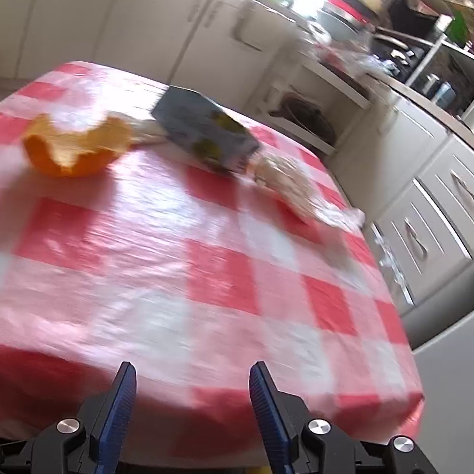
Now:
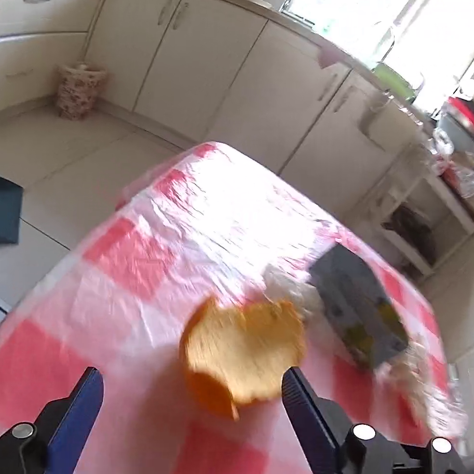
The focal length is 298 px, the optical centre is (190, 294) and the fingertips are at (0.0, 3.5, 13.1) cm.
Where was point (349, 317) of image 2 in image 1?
[193, 135]
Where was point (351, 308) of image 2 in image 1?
[193, 129]
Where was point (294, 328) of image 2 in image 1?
[123, 131]
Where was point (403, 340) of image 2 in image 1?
[245, 135]
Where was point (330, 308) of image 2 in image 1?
[175, 134]
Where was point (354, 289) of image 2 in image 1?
[191, 113]
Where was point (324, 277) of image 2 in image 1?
[163, 113]
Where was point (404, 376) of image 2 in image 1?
[269, 175]
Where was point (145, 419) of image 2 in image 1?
[5, 200]
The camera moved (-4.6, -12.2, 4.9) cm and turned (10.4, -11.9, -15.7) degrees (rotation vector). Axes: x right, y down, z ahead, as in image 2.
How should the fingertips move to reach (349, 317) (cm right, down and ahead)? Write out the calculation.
Same point in image 1: (193, 135)
Lens distortion: too large to triangulate
Estimated depth: about 24.8 cm
Right of the camera: about 14.7 cm
Down from the camera: about 2.1 cm
Offset = (right, down, depth) - fingertips = (14.7, 2.1, 24.8) - (0.0, 3.5, 13.1) = (14.7, -1.4, 11.7) cm
If I closed now, would that point be between the fingertips? no
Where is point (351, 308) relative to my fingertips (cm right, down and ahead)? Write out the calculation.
Same point in image 1: (193, 129)
Lens distortion: too large to triangulate
Estimated depth: about 24.7 cm
Right of the camera: about 14.9 cm
Down from the camera: about 1.3 cm
Offset = (right, down, depth) - fingertips = (14.9, 1.3, 24.7) - (0.0, 3.5, 13.1) = (14.9, -2.2, 11.6) cm
If I closed now, would that point be between the fingertips? no
